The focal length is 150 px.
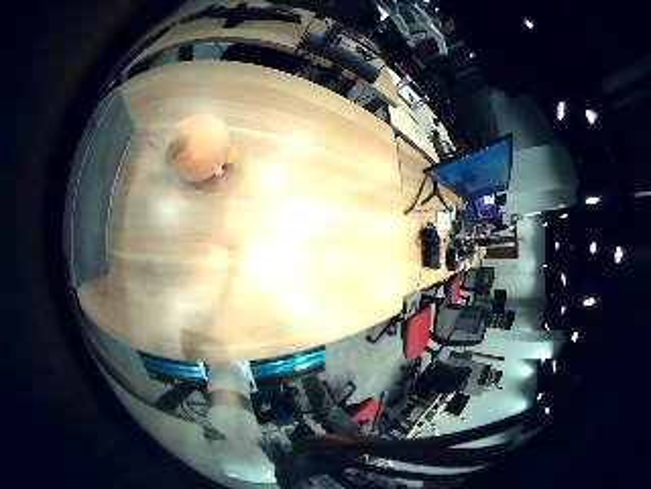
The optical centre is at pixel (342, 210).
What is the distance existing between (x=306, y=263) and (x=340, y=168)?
253 mm

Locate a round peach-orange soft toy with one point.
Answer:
(202,147)

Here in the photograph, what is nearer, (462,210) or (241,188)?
(241,188)

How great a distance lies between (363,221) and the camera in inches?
16.09

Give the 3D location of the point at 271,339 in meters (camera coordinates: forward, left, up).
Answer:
(0.246, 0.136, -0.234)

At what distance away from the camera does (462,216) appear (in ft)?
3.410

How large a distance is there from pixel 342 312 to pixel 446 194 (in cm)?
105.4

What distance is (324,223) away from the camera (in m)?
0.344

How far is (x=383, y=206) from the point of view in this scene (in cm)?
46.2

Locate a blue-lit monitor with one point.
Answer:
(472, 168)

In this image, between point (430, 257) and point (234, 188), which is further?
point (430, 257)

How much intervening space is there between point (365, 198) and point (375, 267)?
19.7 centimetres

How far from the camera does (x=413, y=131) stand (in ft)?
2.504

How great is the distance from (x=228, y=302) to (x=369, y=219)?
0.383 metres

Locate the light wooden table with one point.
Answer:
(306, 245)

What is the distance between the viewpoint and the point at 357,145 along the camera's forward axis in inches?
17.00

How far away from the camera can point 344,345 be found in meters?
1.290

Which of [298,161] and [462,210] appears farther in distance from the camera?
[462,210]

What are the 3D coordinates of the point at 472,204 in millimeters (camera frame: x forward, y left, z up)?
(1006, -1120, 158)

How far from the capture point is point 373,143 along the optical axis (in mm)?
475
